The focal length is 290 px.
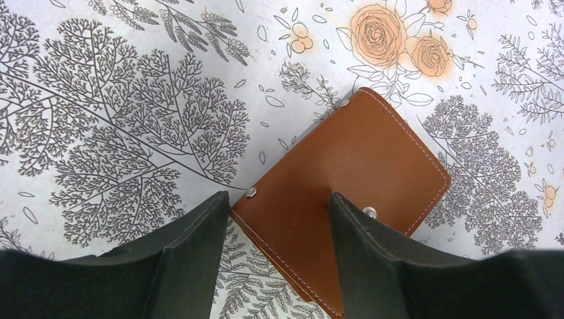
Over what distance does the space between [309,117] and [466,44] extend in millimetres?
129

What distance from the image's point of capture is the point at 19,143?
0.129 metres

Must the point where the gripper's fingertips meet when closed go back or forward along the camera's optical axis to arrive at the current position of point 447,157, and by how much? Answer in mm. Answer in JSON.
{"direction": "forward", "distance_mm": 41}

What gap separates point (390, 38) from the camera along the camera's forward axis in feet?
0.591

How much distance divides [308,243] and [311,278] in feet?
0.059

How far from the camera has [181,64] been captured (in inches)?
5.81

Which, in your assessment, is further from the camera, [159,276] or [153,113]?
[153,113]

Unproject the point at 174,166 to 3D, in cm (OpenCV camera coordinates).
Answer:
(-5.6, 0.2, 14.6)

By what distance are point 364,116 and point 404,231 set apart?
0.067 metres

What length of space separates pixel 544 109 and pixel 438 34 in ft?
0.349

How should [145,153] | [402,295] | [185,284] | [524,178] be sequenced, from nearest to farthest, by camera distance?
1. [402,295]
2. [185,284]
3. [145,153]
4. [524,178]

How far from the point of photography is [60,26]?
5.28 inches

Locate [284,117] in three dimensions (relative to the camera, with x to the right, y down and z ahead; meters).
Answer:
(0.001, -0.025, 0.161)

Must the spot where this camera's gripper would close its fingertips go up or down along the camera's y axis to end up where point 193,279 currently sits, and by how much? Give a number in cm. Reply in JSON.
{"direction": "down", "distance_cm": 1.9}

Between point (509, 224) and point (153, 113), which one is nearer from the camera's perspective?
point (153, 113)

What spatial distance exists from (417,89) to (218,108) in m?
0.127

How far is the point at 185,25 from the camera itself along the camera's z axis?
0.487 feet

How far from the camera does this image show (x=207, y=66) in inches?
5.95

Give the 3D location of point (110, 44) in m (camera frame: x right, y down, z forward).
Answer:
(-0.085, -0.058, 0.139)

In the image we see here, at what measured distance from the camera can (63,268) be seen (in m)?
0.042

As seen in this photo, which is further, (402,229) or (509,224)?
(509,224)

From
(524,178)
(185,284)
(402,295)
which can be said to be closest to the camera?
(402,295)

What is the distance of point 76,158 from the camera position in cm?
13.5

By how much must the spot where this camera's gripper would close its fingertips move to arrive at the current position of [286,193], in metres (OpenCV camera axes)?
(0.004, -0.002, 0.001)

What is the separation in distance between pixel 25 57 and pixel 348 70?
163 mm

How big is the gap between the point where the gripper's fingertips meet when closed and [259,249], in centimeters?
3.2

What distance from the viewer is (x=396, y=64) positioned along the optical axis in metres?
0.181
